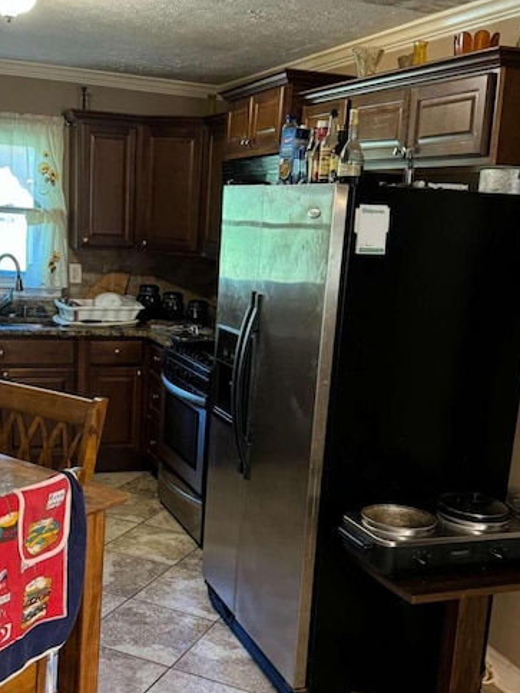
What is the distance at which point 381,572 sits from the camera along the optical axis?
7.98 ft

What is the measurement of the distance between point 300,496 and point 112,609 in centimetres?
116

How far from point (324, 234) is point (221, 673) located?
5.26ft

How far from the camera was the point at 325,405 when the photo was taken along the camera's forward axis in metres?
2.70

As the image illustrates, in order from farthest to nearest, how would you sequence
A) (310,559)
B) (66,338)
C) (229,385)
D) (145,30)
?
1. (66,338)
2. (145,30)
3. (229,385)
4. (310,559)

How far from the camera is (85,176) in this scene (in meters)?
5.33

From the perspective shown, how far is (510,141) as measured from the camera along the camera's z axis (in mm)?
2775

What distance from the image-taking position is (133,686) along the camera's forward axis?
288 cm

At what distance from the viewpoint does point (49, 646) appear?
160 centimetres

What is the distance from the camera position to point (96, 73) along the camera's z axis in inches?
212

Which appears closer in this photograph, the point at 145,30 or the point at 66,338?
the point at 145,30

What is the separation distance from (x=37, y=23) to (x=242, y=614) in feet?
9.55

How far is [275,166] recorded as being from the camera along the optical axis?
13.8ft

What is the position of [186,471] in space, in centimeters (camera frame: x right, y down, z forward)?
(-37, 64, 430)

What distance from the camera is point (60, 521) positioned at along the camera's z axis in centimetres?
154

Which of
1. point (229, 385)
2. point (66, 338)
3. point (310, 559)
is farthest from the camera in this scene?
point (66, 338)

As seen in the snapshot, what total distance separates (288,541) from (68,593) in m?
1.37

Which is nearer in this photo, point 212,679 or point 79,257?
point 212,679

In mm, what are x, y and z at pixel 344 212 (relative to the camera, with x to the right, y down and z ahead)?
(250, -398, 2623)

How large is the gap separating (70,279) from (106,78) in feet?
4.22

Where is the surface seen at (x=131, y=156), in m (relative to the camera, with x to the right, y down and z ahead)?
(-0.81, -1.17, 5.37)

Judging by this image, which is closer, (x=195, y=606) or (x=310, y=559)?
(x=310, y=559)

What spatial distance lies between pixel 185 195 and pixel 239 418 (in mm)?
2559
